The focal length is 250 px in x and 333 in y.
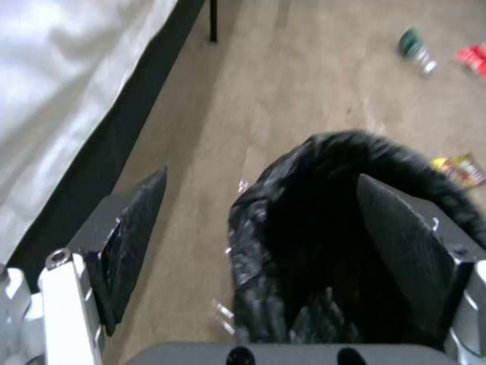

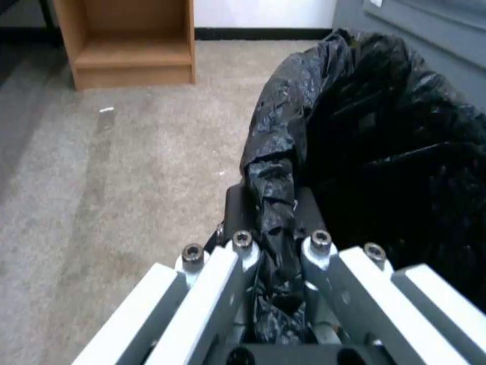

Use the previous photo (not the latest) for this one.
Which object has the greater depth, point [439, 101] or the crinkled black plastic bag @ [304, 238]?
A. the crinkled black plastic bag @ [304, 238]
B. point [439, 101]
B.
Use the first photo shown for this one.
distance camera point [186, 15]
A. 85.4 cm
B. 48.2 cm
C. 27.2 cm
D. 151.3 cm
B.
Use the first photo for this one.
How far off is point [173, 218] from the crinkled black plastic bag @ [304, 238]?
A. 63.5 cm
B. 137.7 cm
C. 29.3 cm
C.
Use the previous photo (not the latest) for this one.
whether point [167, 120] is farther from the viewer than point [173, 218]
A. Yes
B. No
A.
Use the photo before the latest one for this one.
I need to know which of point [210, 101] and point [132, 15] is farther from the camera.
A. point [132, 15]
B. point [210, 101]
B.
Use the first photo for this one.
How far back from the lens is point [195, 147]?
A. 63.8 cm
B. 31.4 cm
A.
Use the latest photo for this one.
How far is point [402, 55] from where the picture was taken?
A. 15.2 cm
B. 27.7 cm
A.
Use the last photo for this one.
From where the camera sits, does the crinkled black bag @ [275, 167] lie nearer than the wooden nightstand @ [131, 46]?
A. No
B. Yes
B.
